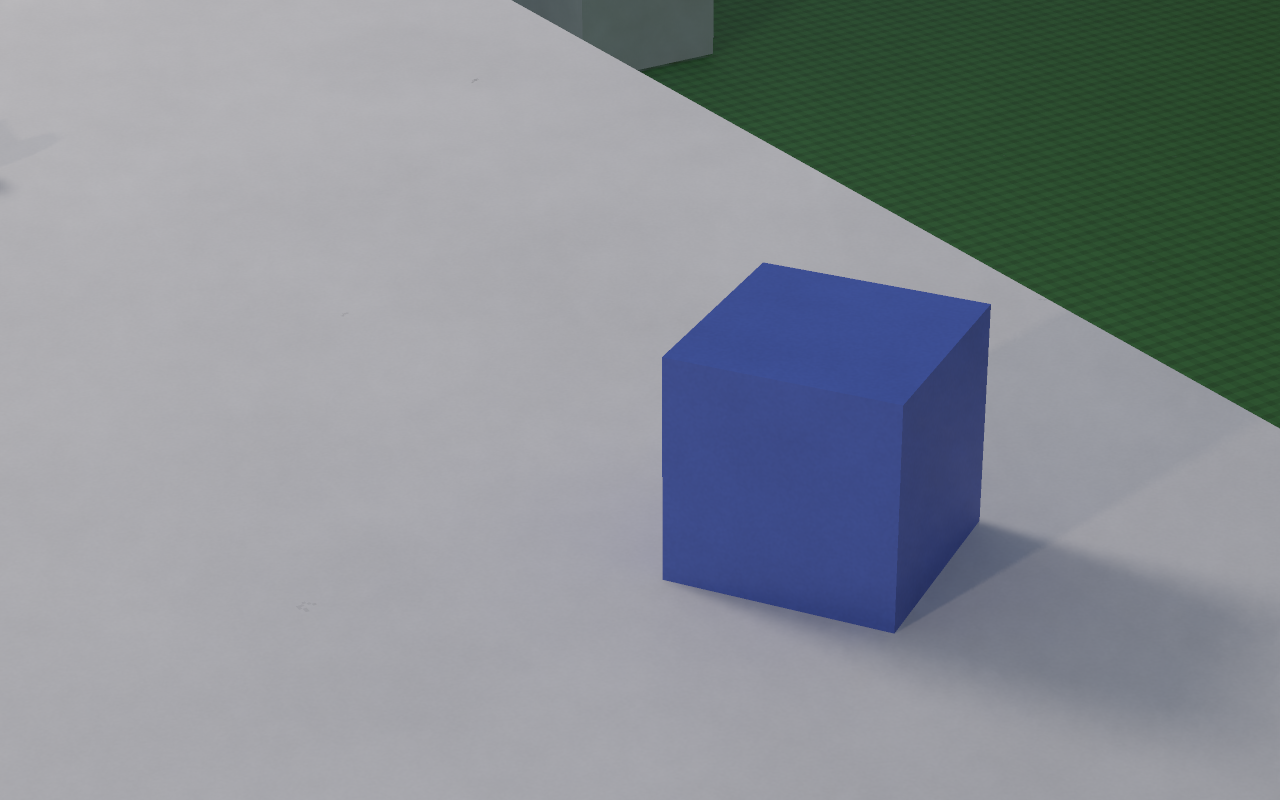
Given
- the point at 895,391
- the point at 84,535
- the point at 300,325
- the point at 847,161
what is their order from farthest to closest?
the point at 847,161
the point at 300,325
the point at 84,535
the point at 895,391

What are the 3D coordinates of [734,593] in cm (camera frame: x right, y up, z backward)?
(1.7, -3.5, -52.0)

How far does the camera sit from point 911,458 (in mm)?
498

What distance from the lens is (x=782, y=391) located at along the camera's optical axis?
19.57 inches

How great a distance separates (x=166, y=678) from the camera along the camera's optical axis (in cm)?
49.6

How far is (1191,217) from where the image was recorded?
101.40 inches

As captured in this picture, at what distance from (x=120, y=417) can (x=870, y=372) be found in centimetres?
17.0

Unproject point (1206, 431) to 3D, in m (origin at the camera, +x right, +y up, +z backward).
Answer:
(0.114, -0.006, -0.577)

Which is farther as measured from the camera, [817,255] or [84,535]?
[817,255]

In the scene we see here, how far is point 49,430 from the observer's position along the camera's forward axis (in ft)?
1.905

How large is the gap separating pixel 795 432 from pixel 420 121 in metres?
0.260

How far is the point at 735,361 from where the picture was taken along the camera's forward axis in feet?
1.652

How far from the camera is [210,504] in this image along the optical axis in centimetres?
55.2

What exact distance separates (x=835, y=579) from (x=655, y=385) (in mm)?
100

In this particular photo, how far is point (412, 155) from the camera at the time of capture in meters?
0.713

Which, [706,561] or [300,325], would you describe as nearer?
[706,561]

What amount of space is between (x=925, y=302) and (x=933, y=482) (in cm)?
3.5

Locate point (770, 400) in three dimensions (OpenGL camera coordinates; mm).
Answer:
(23, 0, -499)

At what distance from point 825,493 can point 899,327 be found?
3.5 cm

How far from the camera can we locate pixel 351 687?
49.3cm

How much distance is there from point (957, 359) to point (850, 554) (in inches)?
1.58

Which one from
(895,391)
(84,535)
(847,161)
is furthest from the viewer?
(847,161)
